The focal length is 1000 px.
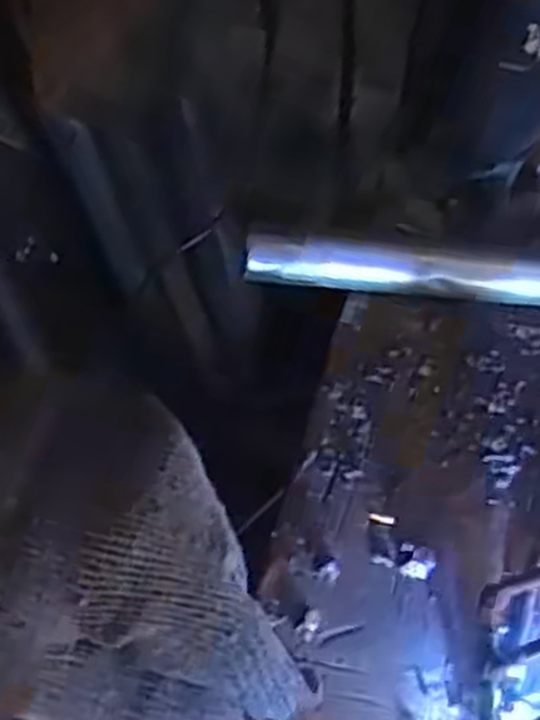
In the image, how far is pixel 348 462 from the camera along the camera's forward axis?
35.6cm

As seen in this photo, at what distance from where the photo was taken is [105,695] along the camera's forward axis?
0.882 ft

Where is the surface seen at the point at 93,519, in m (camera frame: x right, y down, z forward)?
(-0.045, 0.042, 0.258)

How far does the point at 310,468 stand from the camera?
35.2cm

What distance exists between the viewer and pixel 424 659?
0.319 m

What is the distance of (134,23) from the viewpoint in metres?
0.951

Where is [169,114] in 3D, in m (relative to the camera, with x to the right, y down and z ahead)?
(-0.097, -0.238, 1.014)

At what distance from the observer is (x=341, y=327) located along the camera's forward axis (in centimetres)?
38.9

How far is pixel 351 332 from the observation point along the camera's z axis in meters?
0.390

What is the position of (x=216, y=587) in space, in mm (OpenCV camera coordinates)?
(-14, 62, 267)

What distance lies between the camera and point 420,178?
0.421 meters

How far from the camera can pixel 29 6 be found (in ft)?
2.876

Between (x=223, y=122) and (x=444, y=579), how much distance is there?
764 mm
